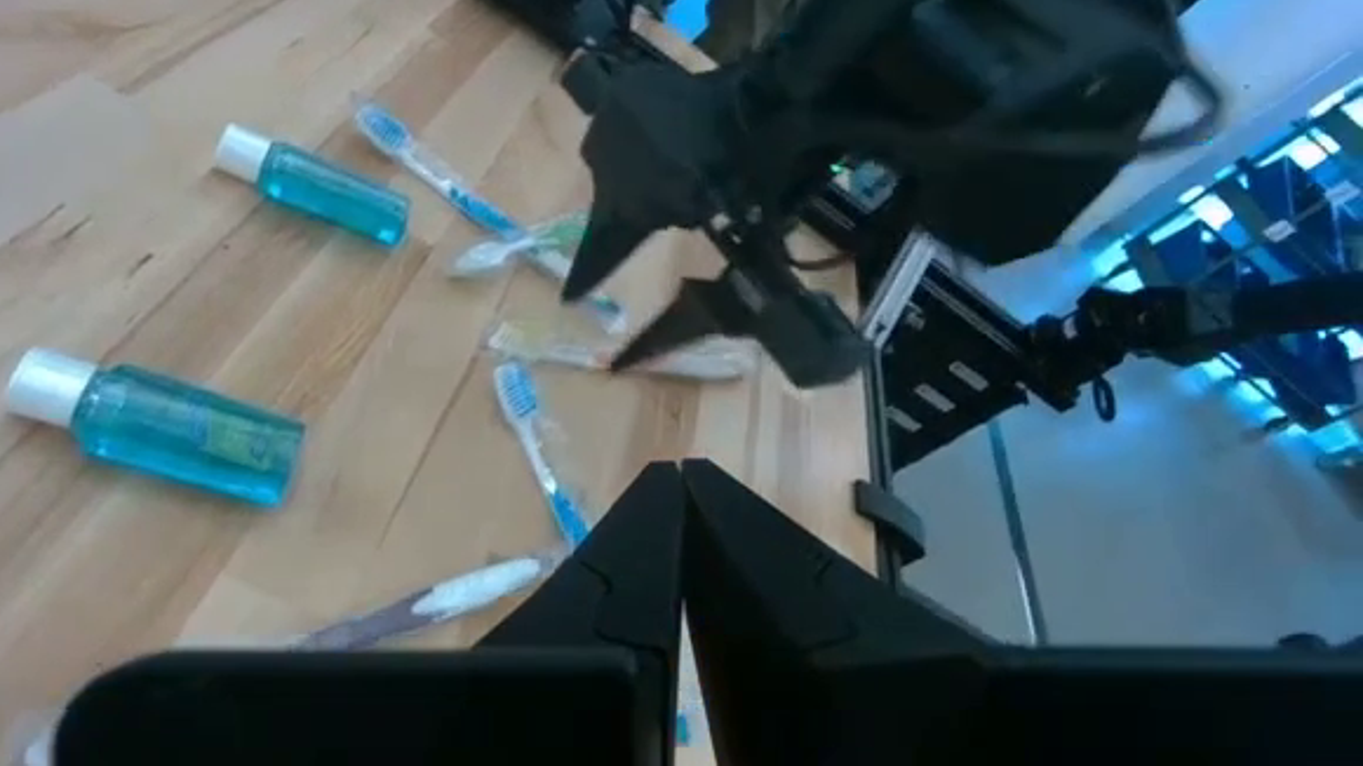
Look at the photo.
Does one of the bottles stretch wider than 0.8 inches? Yes
